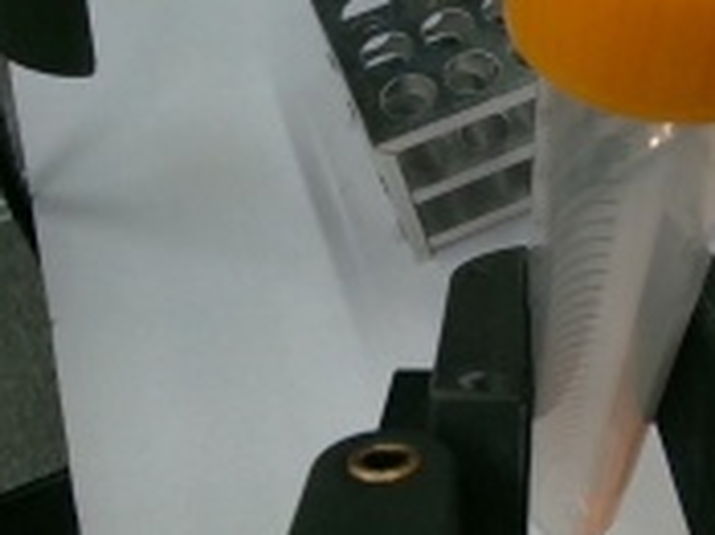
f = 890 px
the tube near (618, 316) z-depth ... 73 mm
range pixel (251, 422) to the tube near (618, 316) ... 274 mm
the metal rack near (447, 71) z-depth ... 305 mm
pixel (2, 157) depth ... 396 mm
range offset pixel (251, 422) behind pixel (696, 463) ... 251 mm
nearer the camera, pixel (700, 341) or pixel (324, 153) ... pixel (700, 341)
